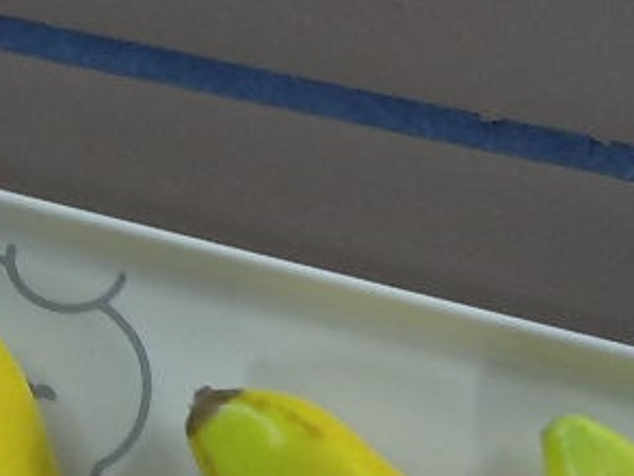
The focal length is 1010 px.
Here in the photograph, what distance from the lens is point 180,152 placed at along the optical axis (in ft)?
0.873

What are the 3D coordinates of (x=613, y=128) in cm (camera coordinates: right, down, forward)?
(8.1, -3.0, 27.5)

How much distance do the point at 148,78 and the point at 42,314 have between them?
0.224 feet

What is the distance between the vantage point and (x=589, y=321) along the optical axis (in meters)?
0.266

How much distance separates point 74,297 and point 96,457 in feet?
0.131

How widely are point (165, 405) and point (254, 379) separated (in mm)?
23

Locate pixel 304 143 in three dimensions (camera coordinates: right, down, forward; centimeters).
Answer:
(-0.3, -2.5, 26.9)

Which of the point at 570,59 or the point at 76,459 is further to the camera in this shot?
the point at 570,59

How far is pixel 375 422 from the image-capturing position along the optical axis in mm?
258

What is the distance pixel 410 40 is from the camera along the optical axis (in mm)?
275

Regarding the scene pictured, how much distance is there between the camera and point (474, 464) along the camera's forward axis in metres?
0.258

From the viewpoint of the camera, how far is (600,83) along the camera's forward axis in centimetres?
27.7

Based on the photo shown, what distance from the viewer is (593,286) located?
268 millimetres

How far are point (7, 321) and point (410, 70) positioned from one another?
0.125 m

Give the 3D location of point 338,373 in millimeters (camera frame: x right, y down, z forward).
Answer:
(5, 34, 259)

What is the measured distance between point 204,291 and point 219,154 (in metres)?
0.037

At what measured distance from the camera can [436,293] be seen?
26.5 centimetres

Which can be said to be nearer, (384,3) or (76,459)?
(76,459)

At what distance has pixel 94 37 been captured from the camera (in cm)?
27.0

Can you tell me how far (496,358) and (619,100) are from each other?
0.079 meters

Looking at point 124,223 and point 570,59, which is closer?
point 124,223
